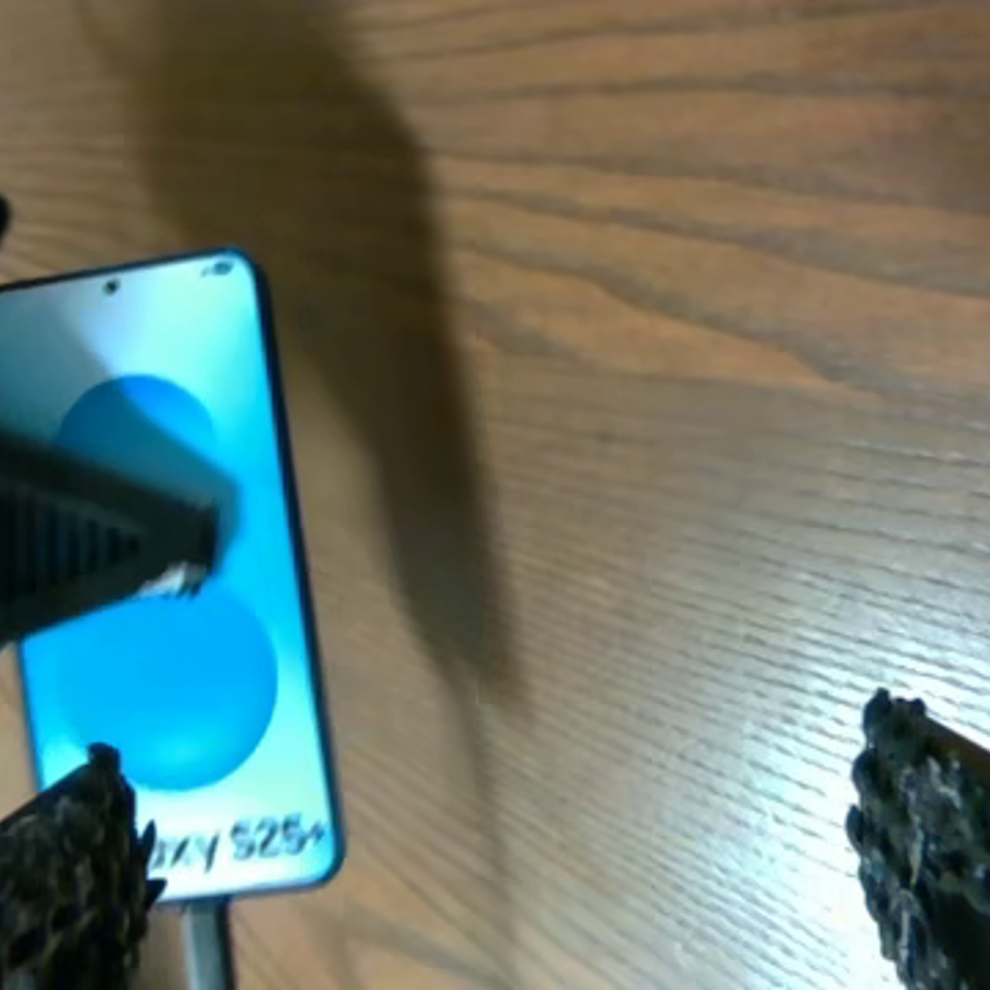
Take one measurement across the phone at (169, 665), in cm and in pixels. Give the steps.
Real size ≈ 15.5 cm
Edge pixels: (115, 268), (201, 894)
Apparent size = √((201 - 115)² + (894 - 268)²) = 632 px
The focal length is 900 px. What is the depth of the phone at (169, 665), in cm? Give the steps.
Distance from the camera = focal length · real size / apparent size = 900 · 15.5 / 632 = 22.1 cm
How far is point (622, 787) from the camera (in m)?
0.22
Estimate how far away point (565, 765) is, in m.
0.23
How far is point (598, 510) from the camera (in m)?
0.22
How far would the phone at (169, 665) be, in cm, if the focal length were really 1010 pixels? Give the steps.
Distance from the camera = focal length · real size / apparent size = 1010 · 15.5 / 632 = 24.8 cm
